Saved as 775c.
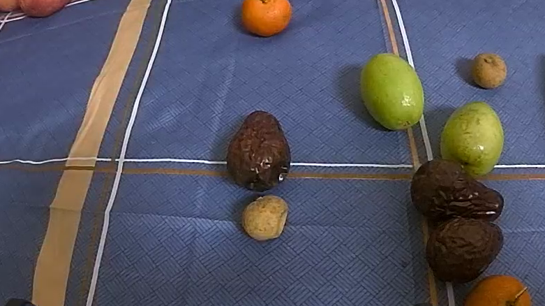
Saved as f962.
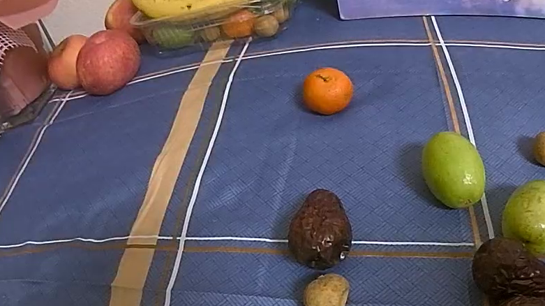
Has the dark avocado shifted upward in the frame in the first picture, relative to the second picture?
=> yes
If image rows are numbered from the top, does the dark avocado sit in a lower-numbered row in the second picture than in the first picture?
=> no
